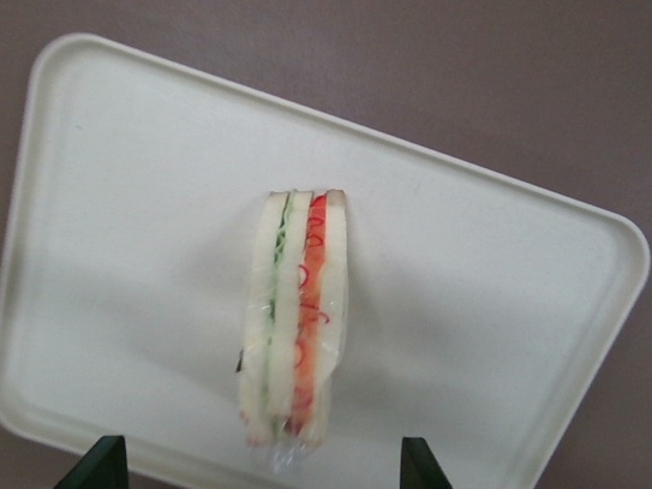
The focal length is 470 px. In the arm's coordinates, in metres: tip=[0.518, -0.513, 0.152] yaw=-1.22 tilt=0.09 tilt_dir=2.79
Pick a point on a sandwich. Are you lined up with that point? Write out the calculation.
Sandwich: pixel (293, 318)
Going straight down, the gripper lands at: (282, 380)
Gap right in the image ≈ 0.004 m
Gap up in the image ≈ 0.022 m
Image right, in the arm's axes = (cos(yaw), sin(yaw)) = (cos(-1.22), sin(-1.22)) = (0.344, -0.939)
Image up, in the arm's axes = (-sin(yaw), cos(yaw)) = (0.939, 0.344)
Move = gap right × image right + gap up × image up = 0.004 × (0.344, -0.939) + 0.022 × (0.939, 0.344) = (0.022, 0.004) m
Target = tip + move = (0.518, -0.513) + (0.022, 0.004) = (0.540, -0.509) m
Length of the move = √(0.022² + 0.004²) = 0.022 m
Lined up (within 0.02 m)? 0.022 ≥ 0.02, so no
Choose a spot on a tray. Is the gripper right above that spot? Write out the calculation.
Tray: pixel (480, 300)
Going straight down, the gripper lands at: (282, 380)
Gap right in the image ≈ 0.118 m
Gap up in the image ≈ 0.015 m
Image right, in the arm's axes = (cos(yaw), sin(yaw)) = (cos(-1.22), sin(-1.22)) = (0.344, -0.939)
Image up, in the arm's axes = (-sin(yaw), cos(yaw)) = (0.939, 0.344)
Move = gap right × image right + gap up × image up = 0.118 × (0.344, -0.939) + 0.015 × (0.939, 0.344) = (0.055, -0.106) m
Target = tip + move = (0.518, -0.513) + (0.055, -0.106) = (0.573, -0.619) m
Length of the move = √(0.055² + (-0.106)²) = 0.119 m
Lined up (within 0.02 m)? 0.119 ≥ 0.02, so no
